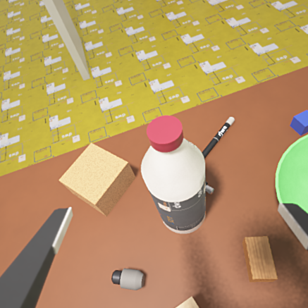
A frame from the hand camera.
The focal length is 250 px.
Prompt: Kindly provide the distance between the spot at (207,38) and the pen near (218,137). A rough figure will do. Write numbers in words.
Response: one thousand seven hundred eighty-one millimetres

Prompt: What depth would a depth sensor at the camera report for the spot at (279,111)? A rough figure will do. Write numbers in words.
Response: four hundred forty-one millimetres

Prompt: Please report the distance between the lens and the bottle near (175,175). A rough figure will do. Write numbers in words.
Response: two hundred thirty-three millimetres

Prompt: I need to know: is the plug near (128,278) nearer the camera than the pen near (218,137) is? Return a boolean.
Response: true

Prompt: distance from camera to the box near (99,178)? A rough figure will do. Write numbers in words.
Response: three hundred sixty-nine millimetres

Prompt: Estimate the depth separation of the spot at (207,38) relative to the cube near (304,122). A rough figure will do. Write numbers in words.
Response: one thousand five hundred sixty-seven millimetres

Prompt: If I'm looking through this camera, how far away is the spot at (237,219)? A rough figure will do. Write numbers in words.
Response: three hundred fifty-five millimetres

